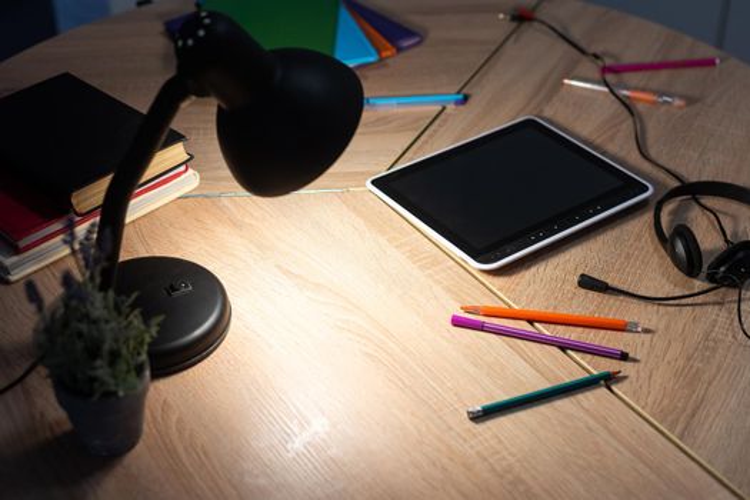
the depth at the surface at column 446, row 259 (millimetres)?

The surface at column 446, row 259 sits about 1256 millimetres away.

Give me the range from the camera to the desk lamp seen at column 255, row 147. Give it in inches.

Roughly 41.1 inches from the viewpoint.

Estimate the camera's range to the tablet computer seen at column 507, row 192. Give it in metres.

1.313 metres, roughly.

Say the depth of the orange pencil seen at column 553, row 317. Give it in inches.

Depth: 46.9 inches.

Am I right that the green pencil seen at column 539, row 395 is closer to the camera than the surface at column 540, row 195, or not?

Yes

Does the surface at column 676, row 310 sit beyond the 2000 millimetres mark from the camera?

No

